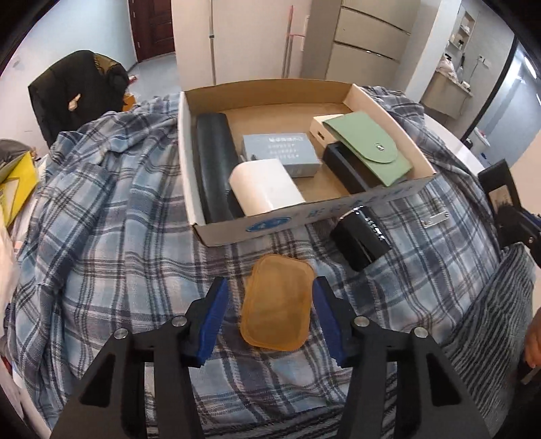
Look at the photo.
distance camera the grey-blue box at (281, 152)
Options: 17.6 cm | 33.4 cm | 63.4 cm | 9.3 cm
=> 17.6 cm
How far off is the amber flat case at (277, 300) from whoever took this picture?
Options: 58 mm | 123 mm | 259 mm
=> 123 mm
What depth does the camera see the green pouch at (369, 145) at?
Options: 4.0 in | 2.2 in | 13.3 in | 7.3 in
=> 7.3 in
